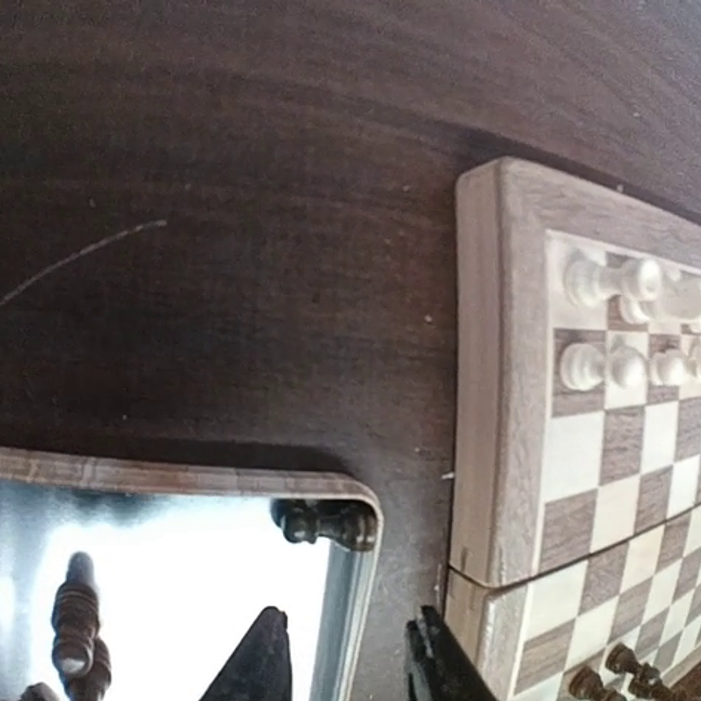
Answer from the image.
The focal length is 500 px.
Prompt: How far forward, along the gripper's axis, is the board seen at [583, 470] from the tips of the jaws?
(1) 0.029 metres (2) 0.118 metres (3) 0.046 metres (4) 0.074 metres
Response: (4) 0.074 metres

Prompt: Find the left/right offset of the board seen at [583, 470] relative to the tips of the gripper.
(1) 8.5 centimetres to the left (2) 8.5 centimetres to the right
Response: (2) 8.5 centimetres to the right

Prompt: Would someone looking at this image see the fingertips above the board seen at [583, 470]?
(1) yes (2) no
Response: (2) no

